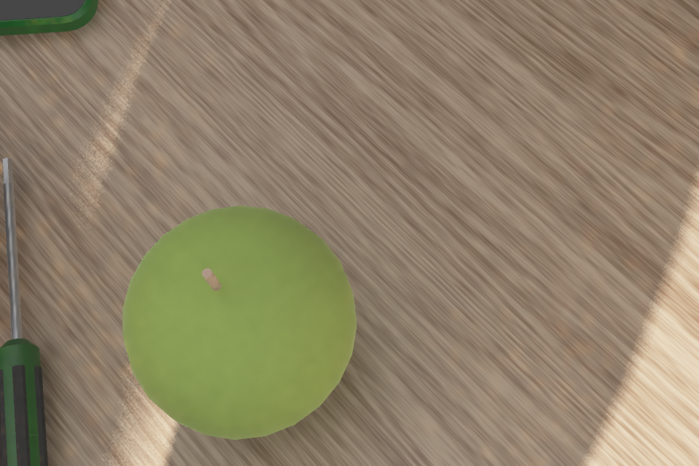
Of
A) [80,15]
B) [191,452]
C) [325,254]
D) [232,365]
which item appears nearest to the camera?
[232,365]

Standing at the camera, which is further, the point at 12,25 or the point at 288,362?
the point at 12,25

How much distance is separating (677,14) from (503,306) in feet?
0.411

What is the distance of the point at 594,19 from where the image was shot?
0.331 meters

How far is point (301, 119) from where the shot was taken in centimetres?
32.7

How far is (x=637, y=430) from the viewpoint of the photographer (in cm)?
27.5

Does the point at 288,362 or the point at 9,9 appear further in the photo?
the point at 9,9

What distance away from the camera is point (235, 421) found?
0.807 feet

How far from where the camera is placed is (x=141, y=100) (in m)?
0.337

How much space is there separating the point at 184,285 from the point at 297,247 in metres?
0.032

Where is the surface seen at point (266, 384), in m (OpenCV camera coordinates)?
(-0.021, 0.039, 0.240)

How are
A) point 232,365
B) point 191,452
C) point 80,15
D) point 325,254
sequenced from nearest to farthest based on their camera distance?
point 232,365
point 325,254
point 191,452
point 80,15

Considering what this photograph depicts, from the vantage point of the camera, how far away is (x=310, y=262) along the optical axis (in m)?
0.250

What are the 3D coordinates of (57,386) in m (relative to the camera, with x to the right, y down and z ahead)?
(-0.094, 0.049, 0.299)

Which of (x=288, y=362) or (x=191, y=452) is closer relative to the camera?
(x=288, y=362)

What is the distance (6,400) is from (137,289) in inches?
2.66

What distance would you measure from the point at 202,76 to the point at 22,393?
0.417 feet

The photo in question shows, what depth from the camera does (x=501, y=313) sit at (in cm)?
29.3

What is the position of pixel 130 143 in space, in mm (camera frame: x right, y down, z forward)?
(-78, -32, 330)

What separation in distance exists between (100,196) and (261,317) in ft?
0.368

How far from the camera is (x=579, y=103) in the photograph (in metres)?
0.318

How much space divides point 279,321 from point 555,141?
127 millimetres

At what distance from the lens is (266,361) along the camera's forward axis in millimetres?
238
